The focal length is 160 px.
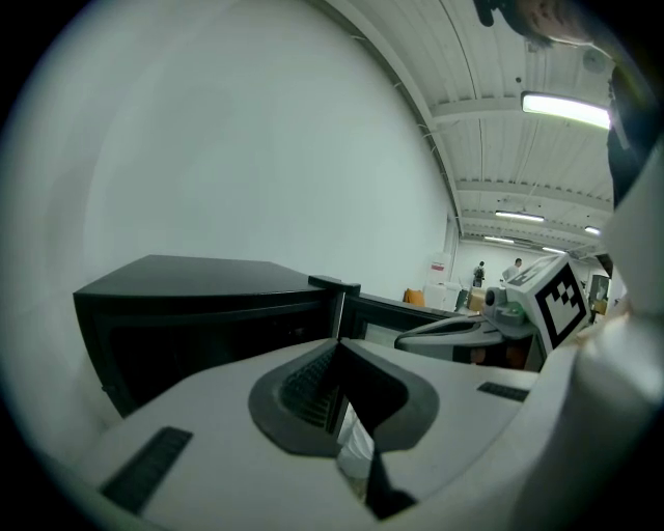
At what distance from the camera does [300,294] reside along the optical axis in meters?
0.229

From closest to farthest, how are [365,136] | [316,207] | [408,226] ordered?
1. [316,207]
2. [365,136]
3. [408,226]

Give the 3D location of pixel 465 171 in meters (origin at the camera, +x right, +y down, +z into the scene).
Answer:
(2.359, -1.634, 2.094)

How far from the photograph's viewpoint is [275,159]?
1.558 ft

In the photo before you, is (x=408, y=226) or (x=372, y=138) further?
(x=408, y=226)

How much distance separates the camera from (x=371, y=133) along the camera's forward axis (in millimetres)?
805

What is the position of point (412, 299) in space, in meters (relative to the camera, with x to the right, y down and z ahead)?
(0.847, 0.398, 1.570)

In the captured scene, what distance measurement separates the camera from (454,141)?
5.015ft

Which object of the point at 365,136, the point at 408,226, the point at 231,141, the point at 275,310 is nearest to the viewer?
the point at 275,310

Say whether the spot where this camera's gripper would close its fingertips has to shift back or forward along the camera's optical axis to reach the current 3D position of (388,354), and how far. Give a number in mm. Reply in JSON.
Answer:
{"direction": "back", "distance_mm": 33}

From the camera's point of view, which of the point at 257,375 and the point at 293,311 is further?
the point at 293,311

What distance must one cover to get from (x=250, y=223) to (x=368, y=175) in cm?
72.0

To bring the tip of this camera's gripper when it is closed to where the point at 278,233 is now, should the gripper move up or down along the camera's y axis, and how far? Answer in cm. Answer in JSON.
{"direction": "up", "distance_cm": 15.6}

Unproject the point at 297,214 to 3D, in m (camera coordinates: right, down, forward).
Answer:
(-0.140, -0.186, 0.582)

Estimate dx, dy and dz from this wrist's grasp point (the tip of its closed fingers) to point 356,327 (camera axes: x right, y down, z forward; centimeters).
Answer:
(3.0, 5.6, 14.3)

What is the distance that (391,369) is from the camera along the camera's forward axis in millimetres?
60

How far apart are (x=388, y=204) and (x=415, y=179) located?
0.674m

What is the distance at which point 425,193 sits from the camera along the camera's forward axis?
64.41 inches

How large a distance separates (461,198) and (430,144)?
2.084m

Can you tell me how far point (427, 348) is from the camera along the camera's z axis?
125 millimetres

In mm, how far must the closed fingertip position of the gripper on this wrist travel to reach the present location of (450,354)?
105

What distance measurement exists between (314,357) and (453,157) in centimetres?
313.5

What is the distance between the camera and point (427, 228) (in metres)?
1.854

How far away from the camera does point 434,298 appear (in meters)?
2.011

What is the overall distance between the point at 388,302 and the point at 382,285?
0.982 meters

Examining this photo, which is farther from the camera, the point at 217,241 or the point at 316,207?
the point at 316,207

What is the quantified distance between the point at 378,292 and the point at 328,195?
2.623 feet
